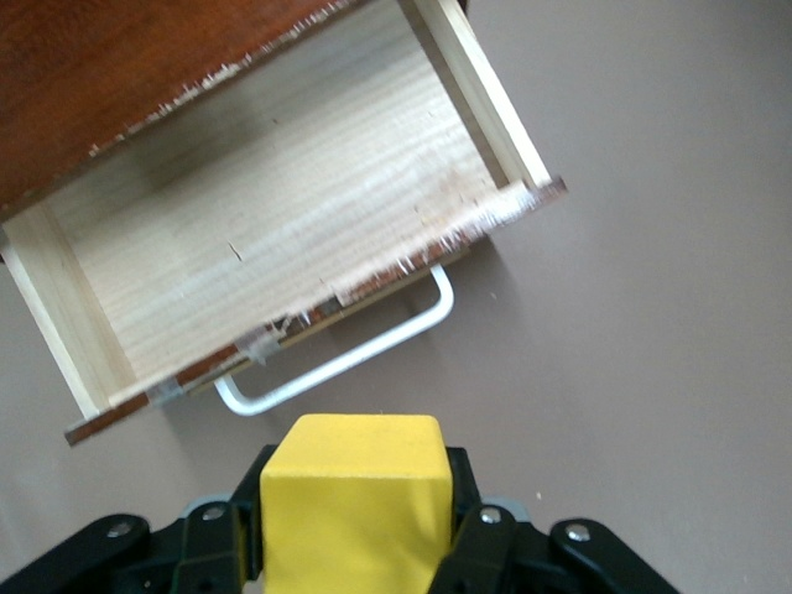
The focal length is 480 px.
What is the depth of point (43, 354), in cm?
48.0
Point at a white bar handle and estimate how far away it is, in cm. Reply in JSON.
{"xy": [243, 405], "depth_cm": 31.8}
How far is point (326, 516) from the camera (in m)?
0.122
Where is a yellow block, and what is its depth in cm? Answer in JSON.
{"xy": [355, 485], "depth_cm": 12.2}
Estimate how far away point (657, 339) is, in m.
0.431
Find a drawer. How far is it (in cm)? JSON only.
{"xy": [355, 160], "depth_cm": 33.5}
